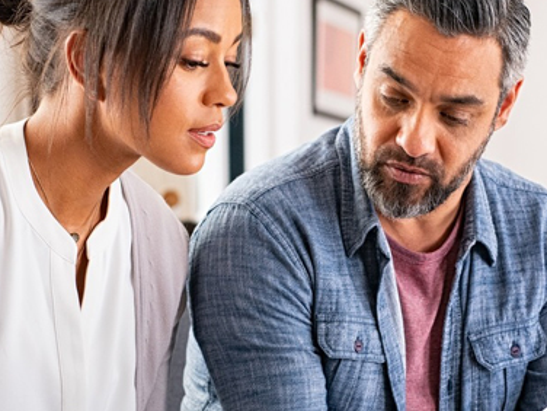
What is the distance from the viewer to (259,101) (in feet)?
17.5

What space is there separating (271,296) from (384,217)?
225mm

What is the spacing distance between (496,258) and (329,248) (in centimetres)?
24

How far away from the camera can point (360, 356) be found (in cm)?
151

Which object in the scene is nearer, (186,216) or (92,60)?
(92,60)

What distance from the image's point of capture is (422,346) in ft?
5.24

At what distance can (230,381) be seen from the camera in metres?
1.45

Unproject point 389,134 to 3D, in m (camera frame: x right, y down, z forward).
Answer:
(0.14, -0.09, 1.58)

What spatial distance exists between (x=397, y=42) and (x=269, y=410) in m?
0.48

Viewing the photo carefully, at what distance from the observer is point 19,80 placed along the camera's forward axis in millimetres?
1513

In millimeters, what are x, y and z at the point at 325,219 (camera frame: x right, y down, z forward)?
(62, 17, 1564)

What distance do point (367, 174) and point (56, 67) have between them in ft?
1.35

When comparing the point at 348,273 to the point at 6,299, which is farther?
the point at 348,273

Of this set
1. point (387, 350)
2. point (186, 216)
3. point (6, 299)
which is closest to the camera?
point (6, 299)

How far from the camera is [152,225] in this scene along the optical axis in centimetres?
149

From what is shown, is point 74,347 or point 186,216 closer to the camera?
point 74,347

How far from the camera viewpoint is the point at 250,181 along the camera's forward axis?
158 cm

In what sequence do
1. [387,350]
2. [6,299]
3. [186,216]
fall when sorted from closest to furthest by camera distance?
[6,299] < [387,350] < [186,216]

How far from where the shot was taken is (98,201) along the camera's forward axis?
4.60 ft

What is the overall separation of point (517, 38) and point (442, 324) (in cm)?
37

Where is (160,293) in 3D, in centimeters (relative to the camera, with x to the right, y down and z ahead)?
(-13, 10, 147)

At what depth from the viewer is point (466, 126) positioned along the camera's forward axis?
5.20 ft

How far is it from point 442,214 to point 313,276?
0.74 feet
